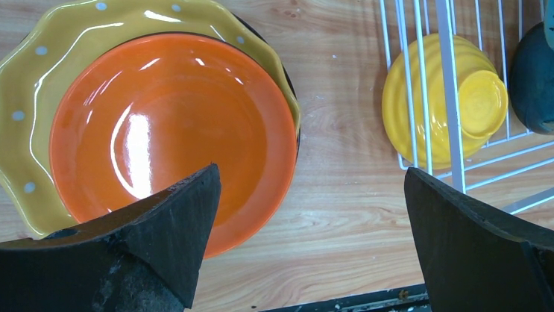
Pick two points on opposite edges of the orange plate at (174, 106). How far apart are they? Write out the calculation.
Actual size ≈ 15.0 cm
Edges: (59, 106), (293, 171)
Size in the image = √((293 − 59)² + (171 − 106)²) = 243 px
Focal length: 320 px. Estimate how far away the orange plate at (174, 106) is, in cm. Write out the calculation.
Distance from the camera = focal length × actual size / size in the image = 320 × 15.0 / 243 = 19.8 cm
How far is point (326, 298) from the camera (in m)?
0.317
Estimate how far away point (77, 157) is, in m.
0.194
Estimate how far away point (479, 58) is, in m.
0.271
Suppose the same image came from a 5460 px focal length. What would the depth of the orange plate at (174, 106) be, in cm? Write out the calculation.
Distance from the camera = focal length × actual size / size in the image = 5460 × 15.0 / 243 = 337.0 cm
